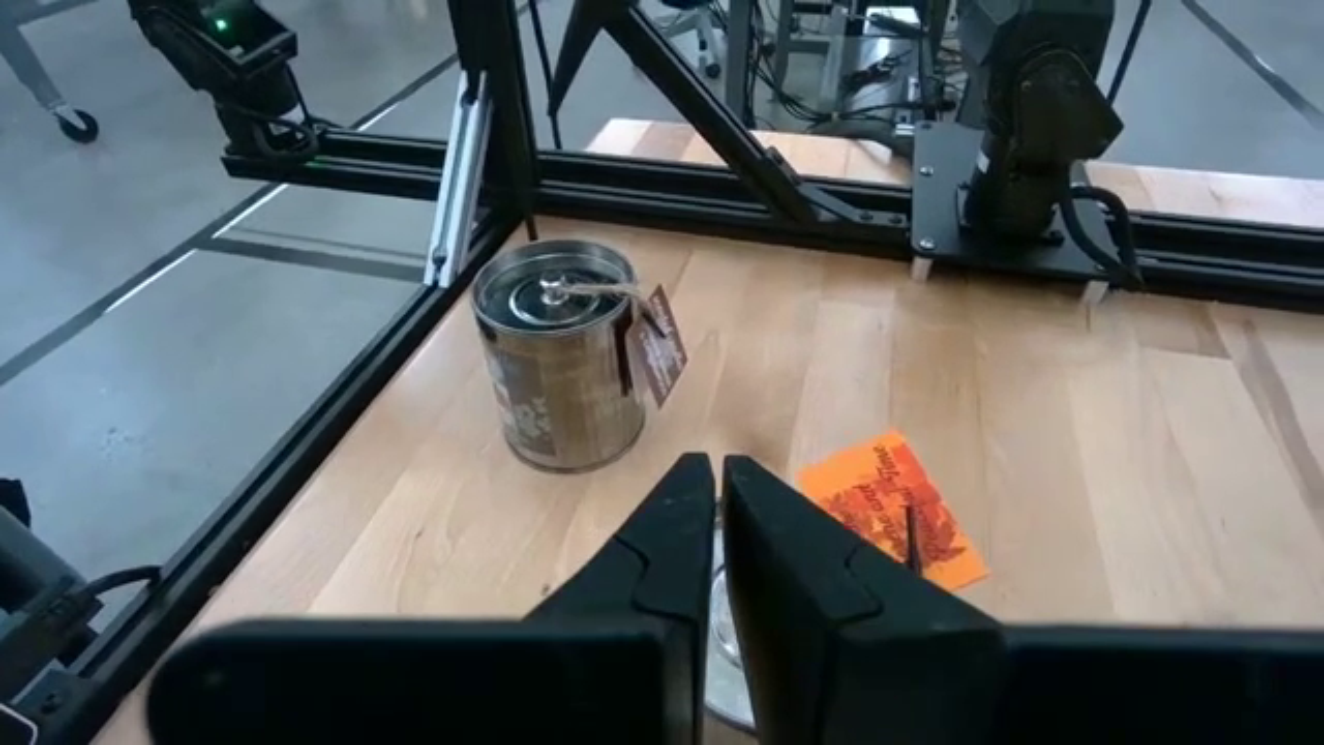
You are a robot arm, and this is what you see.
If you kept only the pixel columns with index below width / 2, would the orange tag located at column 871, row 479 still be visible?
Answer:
No.
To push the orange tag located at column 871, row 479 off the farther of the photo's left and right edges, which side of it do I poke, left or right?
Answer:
Right.
